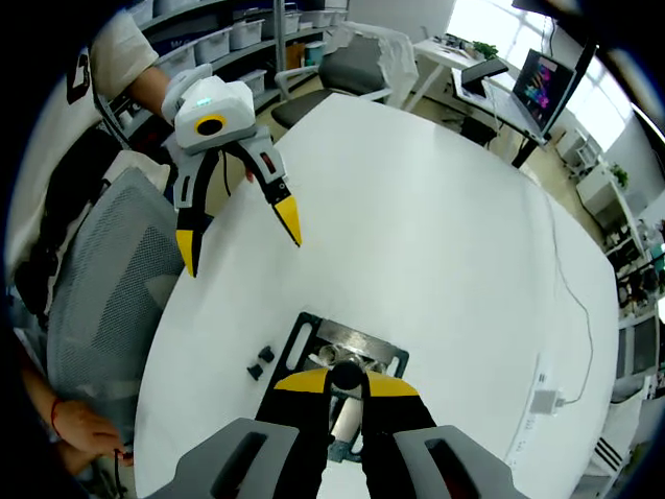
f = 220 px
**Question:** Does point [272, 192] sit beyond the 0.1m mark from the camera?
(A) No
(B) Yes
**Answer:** (B)

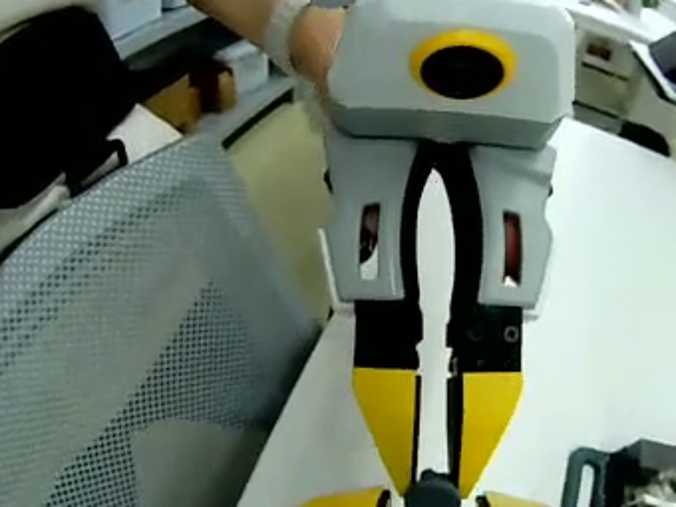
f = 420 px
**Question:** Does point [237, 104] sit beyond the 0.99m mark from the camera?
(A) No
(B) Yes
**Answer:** (B)

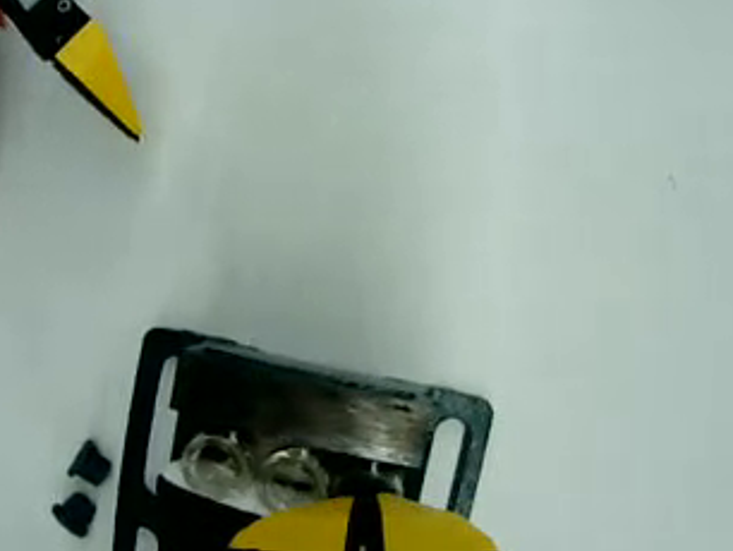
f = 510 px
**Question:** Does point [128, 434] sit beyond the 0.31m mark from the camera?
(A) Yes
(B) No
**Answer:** (B)

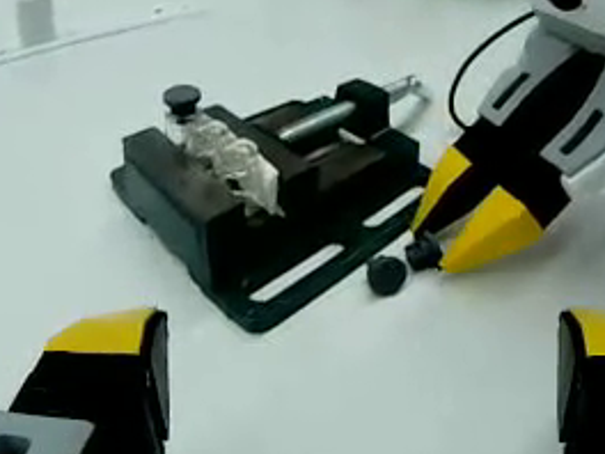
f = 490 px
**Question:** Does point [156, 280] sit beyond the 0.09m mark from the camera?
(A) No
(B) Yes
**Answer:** (B)

